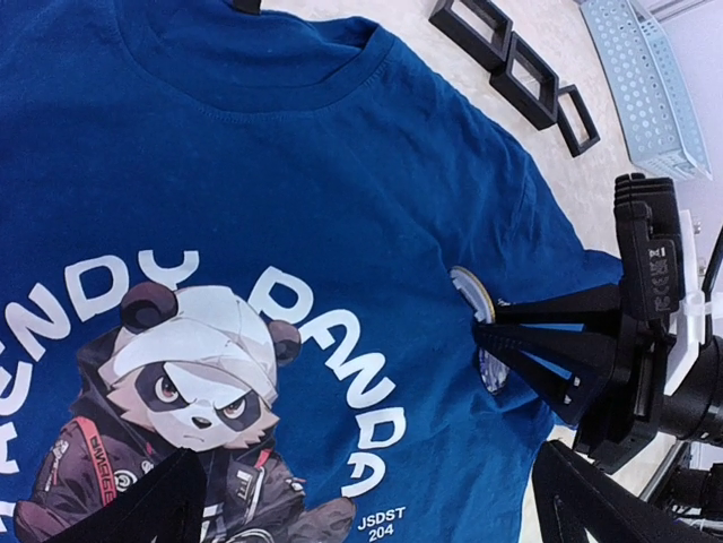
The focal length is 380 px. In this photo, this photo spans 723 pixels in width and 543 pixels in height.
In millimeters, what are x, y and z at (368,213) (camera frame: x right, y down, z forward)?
(5, -31, 219)

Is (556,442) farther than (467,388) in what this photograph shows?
No

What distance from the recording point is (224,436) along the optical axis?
0.165 meters

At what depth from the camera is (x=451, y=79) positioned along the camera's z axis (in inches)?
10.60

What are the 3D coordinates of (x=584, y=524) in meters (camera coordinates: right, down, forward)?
(0.051, 0.058, 0.067)

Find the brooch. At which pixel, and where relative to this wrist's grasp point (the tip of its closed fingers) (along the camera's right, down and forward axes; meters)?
[472,292], offset (0.068, -0.038, 0.141)

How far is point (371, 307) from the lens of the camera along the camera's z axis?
209 mm

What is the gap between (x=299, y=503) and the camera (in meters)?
0.176

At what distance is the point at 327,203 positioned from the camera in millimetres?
208

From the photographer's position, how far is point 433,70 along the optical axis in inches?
9.68

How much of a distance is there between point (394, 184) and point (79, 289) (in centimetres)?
17.7

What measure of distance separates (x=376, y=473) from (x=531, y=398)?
12.0 centimetres

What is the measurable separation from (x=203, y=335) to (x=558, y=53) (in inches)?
18.11

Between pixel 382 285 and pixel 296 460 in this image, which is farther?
pixel 382 285

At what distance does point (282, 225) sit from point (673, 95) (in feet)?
2.293

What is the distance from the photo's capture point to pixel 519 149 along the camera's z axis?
0.909 feet

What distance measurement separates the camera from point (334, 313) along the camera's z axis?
7.87 inches

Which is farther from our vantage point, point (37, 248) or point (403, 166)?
point (403, 166)
